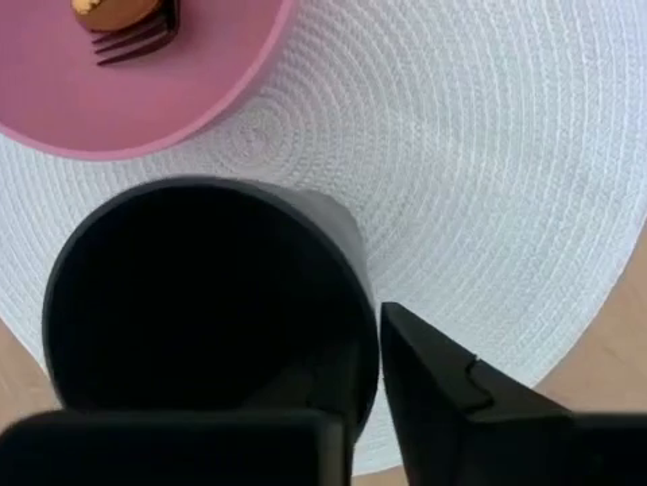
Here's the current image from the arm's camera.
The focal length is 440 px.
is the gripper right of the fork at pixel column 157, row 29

yes

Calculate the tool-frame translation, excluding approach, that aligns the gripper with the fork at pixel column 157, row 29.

left by 8.4 centimeters, up by 7.8 centimeters

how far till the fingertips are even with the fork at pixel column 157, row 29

11.3 centimeters

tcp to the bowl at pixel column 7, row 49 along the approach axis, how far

9.6 centimeters

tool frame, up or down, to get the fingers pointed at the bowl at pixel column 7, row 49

up

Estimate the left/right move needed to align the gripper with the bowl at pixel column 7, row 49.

left by 14.0 centimeters

